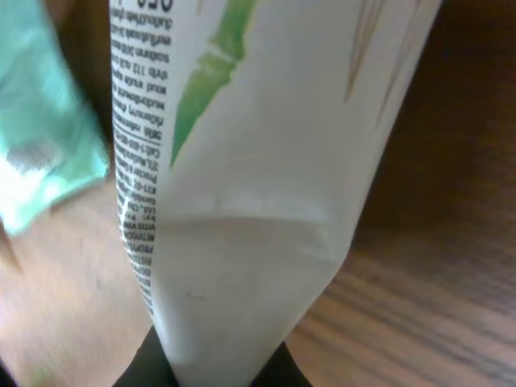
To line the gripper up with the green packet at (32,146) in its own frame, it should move 64 mm to the left and 34 mm up.
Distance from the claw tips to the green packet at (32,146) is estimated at 88 mm.
